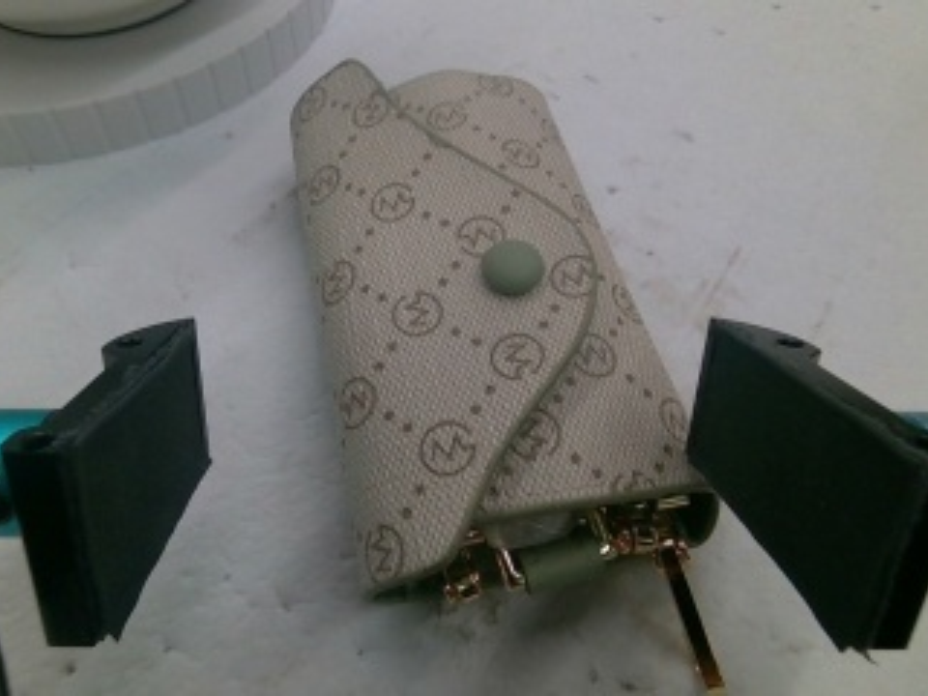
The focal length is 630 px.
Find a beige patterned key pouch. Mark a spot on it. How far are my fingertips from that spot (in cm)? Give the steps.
Where the fingertips would meet: at (445, 389), depth ≈ 11.4 cm
Beige patterned key pouch: at (520, 477), depth ≈ 9.3 cm
Ahead = object depth - fingertip depth = 9.3 - 11.4 = -2.1 cm
Right of the fingertips ≈ 0.9 cm
Down from the fingertips ≈ 1.2 cm
Straight-line distance = √(ahead² + right² + down²) = √((-2.1)² + 0.9² + 1.2²) = 2.6 cm
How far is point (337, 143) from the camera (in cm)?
12.7
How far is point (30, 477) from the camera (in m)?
0.063
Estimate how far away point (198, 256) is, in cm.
14.7
